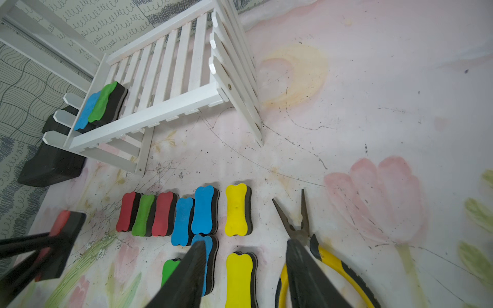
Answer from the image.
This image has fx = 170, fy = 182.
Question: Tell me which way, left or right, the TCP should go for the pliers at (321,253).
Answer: Right

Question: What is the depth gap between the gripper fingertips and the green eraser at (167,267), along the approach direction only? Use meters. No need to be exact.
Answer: 0.10 meters

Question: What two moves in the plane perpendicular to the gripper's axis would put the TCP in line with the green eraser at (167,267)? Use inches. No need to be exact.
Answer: Left 5 inches, down 7 inches

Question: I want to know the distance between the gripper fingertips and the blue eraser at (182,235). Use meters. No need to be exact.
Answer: 0.22 meters

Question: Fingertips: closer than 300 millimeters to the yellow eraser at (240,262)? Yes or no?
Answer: Yes

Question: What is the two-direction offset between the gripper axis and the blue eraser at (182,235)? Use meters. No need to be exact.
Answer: Left 0.10 meters, down 0.15 meters

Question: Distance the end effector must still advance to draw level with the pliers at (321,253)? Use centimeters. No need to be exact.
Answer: 7 centimeters

